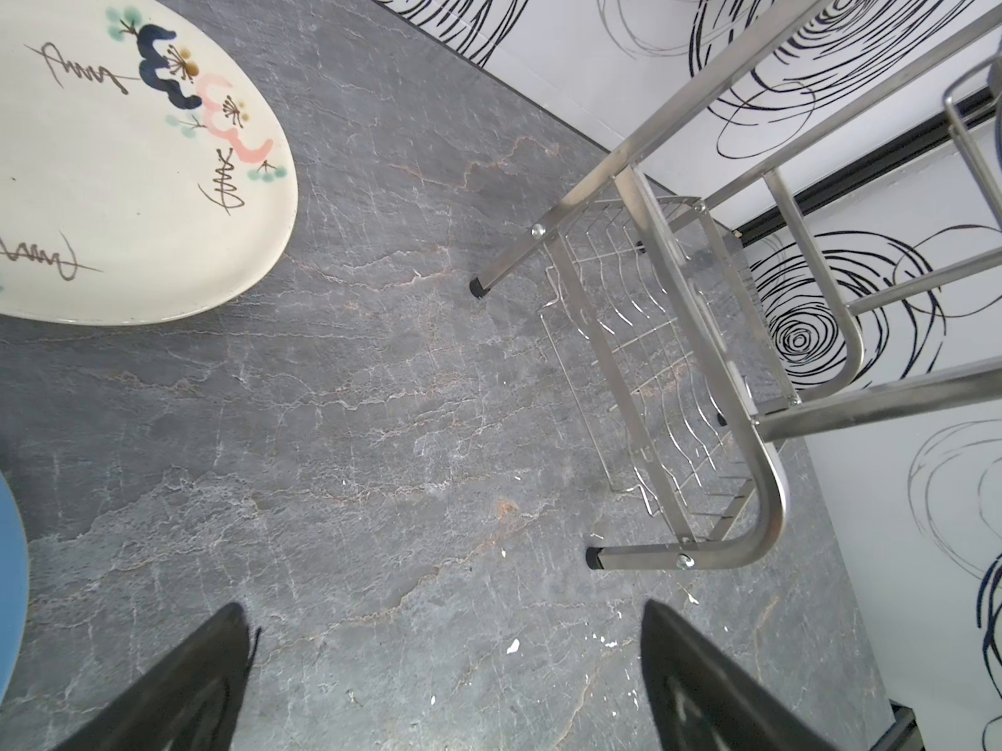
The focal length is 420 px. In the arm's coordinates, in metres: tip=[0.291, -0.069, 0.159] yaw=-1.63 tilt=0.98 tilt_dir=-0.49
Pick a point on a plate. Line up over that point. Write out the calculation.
Plate: pixel (73, 176)
Going straight down, the gripper lands at: (283, 593)
Offset right in the picture ≈ -0.129 m
Offset up in the picture ≈ 0.184 m
Picture right, in the arm's axes = (cos(yaw), sin(yaw)) = (cos(-1.63), sin(-1.63)) = (-0.059, -0.998)
Picture up, in the arm's axes = (-sin(yaw), cos(yaw)) = (0.998, -0.059)
Move = offset right × picture right + offset up × picture up = -0.129 × (-0.059, -0.998) + 0.184 × (0.998, -0.059) = (0.191, 0.118) m
Target = tip + move = (0.291, -0.069) + (0.191, 0.118) = (0.482, 0.049) m
Distance to move = √(0.191² + 0.118²) = 0.225 m
Lined up already (within 0.02 m)? 0.225 ≥ 0.02, so no
